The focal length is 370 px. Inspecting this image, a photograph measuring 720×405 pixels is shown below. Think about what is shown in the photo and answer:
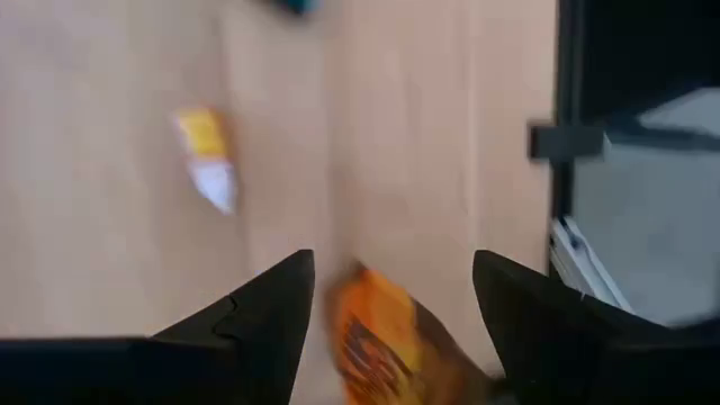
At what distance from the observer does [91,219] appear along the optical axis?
0.174 m

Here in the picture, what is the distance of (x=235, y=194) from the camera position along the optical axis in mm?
193

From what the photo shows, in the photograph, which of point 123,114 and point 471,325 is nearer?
point 123,114

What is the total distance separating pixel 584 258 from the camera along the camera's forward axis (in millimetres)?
244

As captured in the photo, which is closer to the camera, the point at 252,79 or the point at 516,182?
the point at 252,79

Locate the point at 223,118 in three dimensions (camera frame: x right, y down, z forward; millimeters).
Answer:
(-71, -44, 185)

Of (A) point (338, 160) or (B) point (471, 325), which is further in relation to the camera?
(B) point (471, 325)

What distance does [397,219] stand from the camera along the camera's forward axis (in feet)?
0.739

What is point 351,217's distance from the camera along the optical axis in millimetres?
216

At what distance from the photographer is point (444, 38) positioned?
0.706 feet

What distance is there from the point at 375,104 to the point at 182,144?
10.5 centimetres

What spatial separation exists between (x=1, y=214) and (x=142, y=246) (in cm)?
5.8

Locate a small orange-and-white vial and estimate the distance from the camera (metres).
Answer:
(207, 158), 0.173 metres

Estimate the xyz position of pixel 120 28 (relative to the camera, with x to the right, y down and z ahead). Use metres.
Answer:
(-0.111, -0.081, 0.165)

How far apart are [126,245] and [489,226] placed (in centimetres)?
21.6

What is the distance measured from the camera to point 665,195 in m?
0.351

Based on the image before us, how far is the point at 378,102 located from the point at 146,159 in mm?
125

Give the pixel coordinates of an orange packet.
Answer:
(377, 336)

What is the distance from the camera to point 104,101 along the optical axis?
168mm
